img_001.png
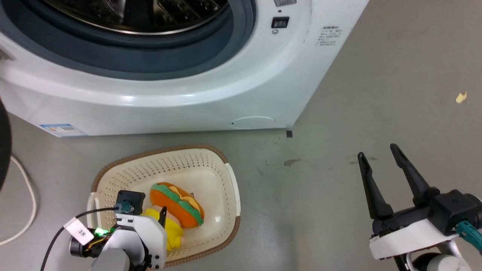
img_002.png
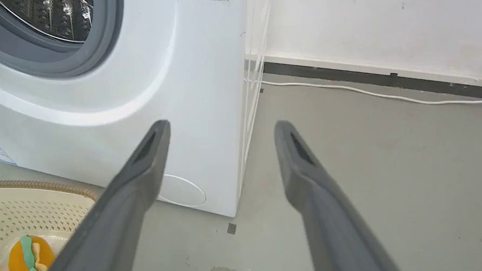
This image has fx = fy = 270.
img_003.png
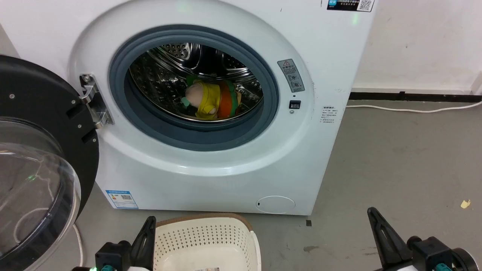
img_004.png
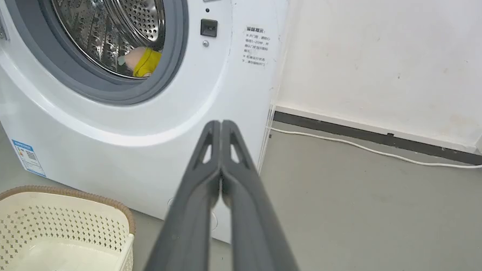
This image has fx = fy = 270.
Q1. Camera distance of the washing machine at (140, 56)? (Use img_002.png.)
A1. 0.307 m

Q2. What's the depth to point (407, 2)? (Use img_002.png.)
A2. 0.671 m

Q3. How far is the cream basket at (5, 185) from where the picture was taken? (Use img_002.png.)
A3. 0.420 m

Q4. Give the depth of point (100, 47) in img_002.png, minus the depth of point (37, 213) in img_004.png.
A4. -0.221 m

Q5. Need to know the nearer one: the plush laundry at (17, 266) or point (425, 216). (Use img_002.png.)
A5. The plush laundry at (17, 266)

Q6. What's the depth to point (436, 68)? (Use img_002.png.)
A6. 0.784 m

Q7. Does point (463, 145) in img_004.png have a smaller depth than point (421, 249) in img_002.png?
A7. No

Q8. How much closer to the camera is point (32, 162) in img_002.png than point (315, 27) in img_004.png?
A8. 0.240 m

